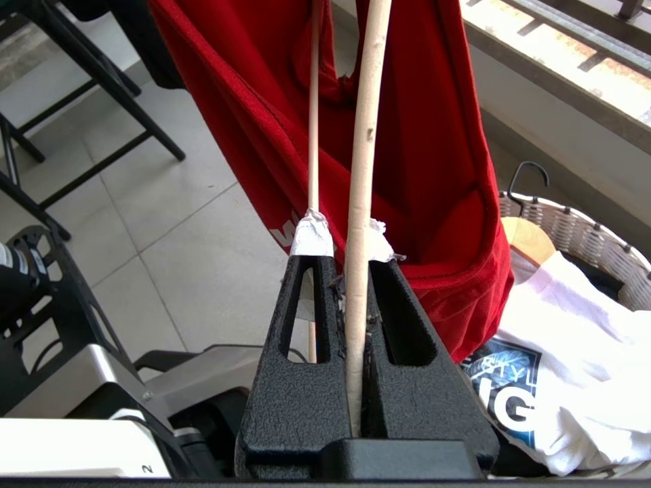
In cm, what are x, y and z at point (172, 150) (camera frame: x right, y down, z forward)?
(-43.1, -26.4, 122.1)

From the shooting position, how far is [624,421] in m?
0.429

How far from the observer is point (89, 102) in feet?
4.842

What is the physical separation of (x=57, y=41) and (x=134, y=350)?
705 millimetres

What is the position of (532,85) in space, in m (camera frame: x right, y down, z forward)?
(0.367, -0.282, 0.800)

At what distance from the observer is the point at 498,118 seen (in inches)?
37.96

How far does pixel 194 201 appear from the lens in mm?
1183

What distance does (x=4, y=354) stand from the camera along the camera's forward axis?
1.684 ft

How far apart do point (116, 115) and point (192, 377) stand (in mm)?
1074

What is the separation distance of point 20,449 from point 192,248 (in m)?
0.840

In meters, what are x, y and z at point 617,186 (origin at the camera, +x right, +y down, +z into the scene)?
(0.511, -0.102, 0.796)

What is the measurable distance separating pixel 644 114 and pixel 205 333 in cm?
90.6

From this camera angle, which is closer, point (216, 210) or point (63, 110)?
point (216, 210)

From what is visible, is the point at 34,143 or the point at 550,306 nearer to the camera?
the point at 550,306

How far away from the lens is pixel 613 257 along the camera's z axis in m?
0.555

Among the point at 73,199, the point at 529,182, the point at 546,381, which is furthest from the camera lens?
the point at 73,199

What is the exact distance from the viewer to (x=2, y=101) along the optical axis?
126.7cm

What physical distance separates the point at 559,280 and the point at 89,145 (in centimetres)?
138.7

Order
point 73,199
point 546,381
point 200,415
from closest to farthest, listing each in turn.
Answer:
1. point 546,381
2. point 200,415
3. point 73,199

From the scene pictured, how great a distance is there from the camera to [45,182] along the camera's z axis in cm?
135.1

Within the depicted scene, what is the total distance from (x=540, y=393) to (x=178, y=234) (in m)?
0.924

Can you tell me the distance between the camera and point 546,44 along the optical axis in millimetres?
771

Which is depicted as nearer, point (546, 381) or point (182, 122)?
point (546, 381)
